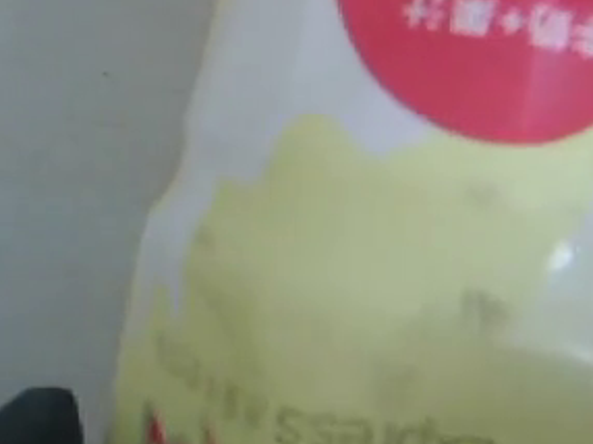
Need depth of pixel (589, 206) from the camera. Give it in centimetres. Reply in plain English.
Its depth is about 8.7 cm.
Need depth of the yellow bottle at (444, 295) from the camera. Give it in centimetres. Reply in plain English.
Its depth is about 8.7 cm.
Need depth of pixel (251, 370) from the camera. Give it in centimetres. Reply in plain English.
Its depth is about 9.2 cm.
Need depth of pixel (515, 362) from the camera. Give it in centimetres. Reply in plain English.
Its depth is about 8.8 cm.
